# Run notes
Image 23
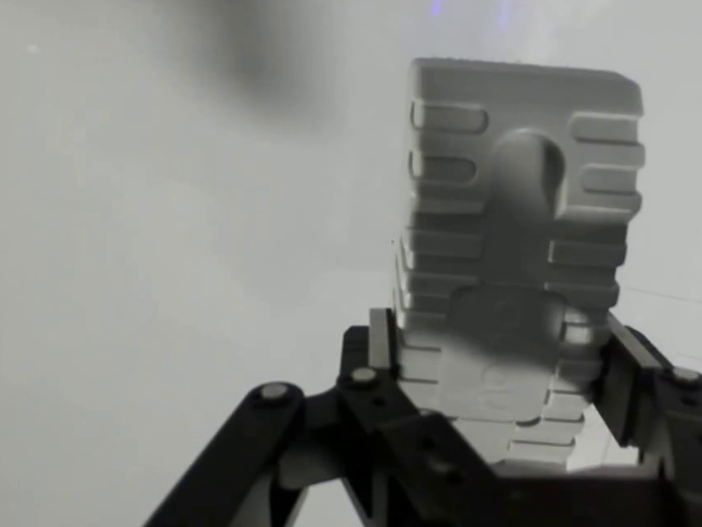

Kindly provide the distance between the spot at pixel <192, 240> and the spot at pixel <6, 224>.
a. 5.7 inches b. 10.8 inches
a
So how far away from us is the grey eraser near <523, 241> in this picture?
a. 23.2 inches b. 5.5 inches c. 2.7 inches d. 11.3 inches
b
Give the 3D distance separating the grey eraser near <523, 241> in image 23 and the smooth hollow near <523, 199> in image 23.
0.4 inches
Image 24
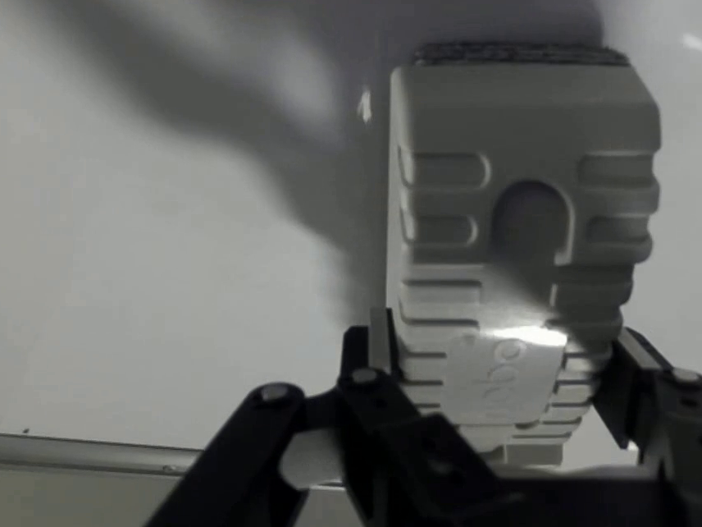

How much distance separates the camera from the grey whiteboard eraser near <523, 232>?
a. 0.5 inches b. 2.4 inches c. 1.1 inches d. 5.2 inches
d
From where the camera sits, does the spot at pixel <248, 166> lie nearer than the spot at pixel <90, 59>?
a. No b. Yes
a
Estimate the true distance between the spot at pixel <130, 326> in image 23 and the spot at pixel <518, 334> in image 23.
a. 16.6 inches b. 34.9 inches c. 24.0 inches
a
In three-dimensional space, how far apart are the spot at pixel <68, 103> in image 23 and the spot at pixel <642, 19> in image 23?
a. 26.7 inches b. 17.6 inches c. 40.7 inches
b
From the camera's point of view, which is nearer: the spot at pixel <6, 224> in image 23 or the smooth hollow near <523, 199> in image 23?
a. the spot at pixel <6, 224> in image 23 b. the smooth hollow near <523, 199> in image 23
b
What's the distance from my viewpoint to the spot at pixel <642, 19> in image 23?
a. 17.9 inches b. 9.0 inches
a
